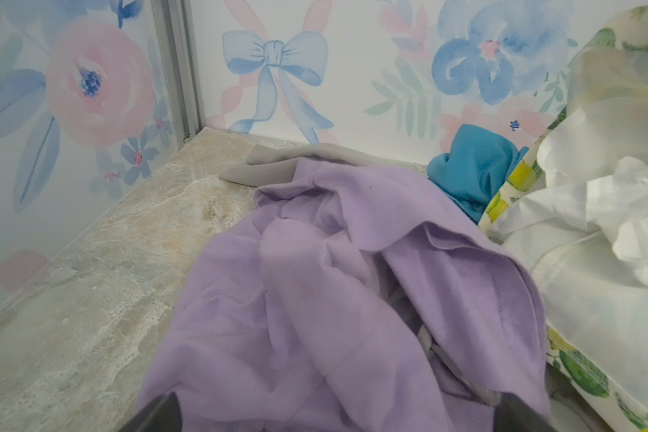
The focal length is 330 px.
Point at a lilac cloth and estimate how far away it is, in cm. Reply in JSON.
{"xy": [328, 420], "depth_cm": 17.3}
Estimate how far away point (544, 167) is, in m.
0.215
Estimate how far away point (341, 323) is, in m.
0.156
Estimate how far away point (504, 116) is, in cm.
44.1
